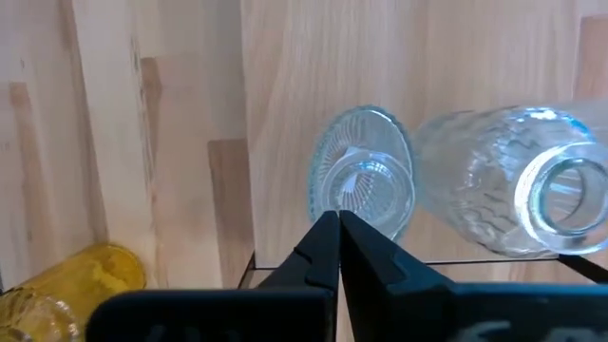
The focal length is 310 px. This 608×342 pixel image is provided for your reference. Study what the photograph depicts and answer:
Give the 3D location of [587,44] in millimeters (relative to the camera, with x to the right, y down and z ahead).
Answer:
(200, -92, 222)

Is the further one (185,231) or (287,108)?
(185,231)

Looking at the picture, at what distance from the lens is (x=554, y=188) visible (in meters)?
0.095

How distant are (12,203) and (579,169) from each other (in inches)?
13.75

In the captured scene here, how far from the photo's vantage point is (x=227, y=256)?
0.246 metres

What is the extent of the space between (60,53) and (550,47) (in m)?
0.326

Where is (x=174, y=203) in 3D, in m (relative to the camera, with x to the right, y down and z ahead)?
(-0.105, 0.025, 0.240)

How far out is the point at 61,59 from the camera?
225mm

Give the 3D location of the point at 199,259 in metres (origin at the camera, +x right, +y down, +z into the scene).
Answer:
(-0.087, 0.070, 0.246)

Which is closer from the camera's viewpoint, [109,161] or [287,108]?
[287,108]

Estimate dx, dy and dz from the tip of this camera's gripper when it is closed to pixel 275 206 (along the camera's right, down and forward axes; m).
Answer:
(-0.031, 0.003, 0.085)

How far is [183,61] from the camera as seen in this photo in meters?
0.224

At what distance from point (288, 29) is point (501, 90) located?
130mm

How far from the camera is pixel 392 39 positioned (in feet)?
0.588

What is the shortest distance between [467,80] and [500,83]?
1.9 cm

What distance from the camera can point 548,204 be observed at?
0.095 meters

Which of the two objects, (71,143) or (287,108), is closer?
(287,108)

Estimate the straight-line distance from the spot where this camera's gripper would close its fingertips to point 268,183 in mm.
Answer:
91

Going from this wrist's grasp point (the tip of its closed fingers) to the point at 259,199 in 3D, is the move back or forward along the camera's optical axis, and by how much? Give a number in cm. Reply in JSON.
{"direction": "forward", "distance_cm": 8.5}

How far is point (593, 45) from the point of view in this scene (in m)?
0.222

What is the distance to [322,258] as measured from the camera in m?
0.070

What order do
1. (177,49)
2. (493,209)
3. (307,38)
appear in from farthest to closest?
(177,49) → (307,38) → (493,209)

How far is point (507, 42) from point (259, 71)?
0.145 meters

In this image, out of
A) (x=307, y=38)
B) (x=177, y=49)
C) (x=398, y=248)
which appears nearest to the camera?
(x=398, y=248)

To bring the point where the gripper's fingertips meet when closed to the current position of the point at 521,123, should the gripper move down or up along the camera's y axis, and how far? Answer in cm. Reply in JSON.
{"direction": "up", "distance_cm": 3.5}

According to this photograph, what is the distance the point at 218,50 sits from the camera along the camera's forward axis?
0.733ft
